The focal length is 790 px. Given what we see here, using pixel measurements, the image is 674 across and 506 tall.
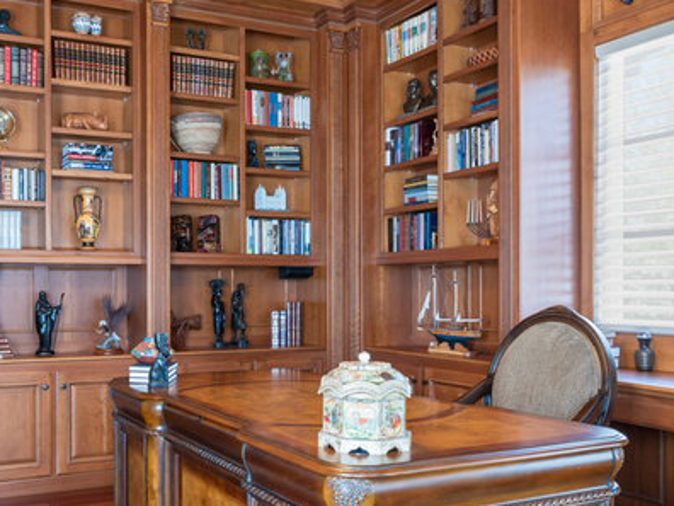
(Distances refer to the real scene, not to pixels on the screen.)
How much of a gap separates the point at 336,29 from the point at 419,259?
5.65ft

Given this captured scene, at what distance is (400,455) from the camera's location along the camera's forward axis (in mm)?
1756

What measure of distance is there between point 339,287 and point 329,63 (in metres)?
1.52

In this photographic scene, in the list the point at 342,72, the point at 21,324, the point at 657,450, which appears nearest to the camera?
the point at 657,450

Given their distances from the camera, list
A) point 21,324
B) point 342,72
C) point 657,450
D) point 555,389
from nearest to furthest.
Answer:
1. point 555,389
2. point 657,450
3. point 21,324
4. point 342,72

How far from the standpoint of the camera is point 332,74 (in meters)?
5.46

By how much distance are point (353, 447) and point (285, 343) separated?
3580 millimetres

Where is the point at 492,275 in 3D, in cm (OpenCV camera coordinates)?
(87, 13, 474)

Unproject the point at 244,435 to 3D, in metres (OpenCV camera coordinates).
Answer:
(-0.25, 0.47, 2.01)

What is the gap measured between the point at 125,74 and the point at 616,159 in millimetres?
2812

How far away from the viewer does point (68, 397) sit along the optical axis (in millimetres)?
4303

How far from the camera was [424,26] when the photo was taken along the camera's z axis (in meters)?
4.95

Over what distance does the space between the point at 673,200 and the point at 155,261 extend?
275 centimetres

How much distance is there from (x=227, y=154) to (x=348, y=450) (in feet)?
12.1

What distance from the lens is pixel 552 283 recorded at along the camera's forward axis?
4143 millimetres

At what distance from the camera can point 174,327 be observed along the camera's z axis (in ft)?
16.2

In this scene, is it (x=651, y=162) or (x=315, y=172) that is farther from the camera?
(x=315, y=172)

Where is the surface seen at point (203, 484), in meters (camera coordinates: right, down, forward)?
(-0.44, 0.75, 2.50)

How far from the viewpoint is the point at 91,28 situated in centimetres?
469

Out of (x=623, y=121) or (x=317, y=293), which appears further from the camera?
(x=317, y=293)

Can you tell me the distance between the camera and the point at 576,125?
4.30 meters

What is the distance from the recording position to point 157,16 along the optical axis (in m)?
4.74
